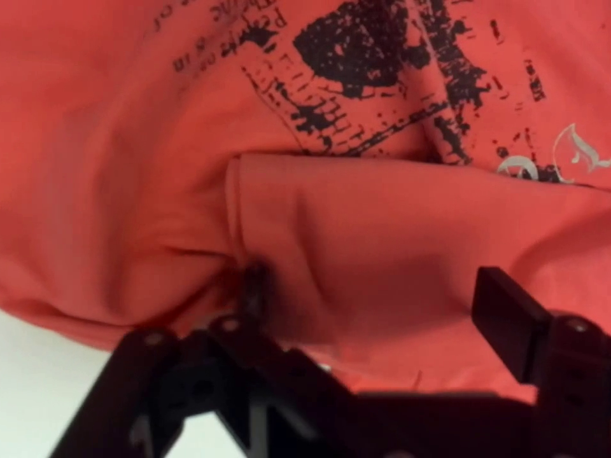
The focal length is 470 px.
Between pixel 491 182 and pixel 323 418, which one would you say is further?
pixel 491 182

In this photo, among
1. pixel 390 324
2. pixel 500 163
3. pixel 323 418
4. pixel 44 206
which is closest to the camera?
pixel 323 418

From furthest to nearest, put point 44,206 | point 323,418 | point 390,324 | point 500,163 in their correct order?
1. point 500,163
2. point 390,324
3. point 44,206
4. point 323,418

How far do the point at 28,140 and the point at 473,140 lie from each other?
0.566 feet

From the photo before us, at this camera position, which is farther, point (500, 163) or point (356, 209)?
point (500, 163)

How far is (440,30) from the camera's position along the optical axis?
0.189 metres

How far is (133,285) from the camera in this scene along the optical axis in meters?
0.162

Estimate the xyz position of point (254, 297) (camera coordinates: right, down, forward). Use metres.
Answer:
(-0.015, 0.020, 0.135)

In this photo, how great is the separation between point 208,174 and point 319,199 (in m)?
0.042

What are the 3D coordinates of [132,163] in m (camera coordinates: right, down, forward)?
(-0.060, -0.023, 0.158)

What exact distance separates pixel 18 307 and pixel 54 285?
0.057 ft

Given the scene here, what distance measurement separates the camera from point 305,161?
0.169m

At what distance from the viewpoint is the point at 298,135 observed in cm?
17.8

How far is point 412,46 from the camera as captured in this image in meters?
0.169

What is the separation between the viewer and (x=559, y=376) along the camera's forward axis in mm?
95

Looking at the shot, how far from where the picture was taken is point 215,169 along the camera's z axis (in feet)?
0.568

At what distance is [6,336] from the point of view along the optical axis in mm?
180

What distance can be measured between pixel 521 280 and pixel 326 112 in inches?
3.99

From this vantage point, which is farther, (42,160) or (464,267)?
(464,267)

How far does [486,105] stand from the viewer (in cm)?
19.6

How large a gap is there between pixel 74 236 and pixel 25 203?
26 mm

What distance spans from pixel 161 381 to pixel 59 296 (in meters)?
0.073

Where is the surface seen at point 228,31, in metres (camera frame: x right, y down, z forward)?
(-0.028, -0.073, 0.171)
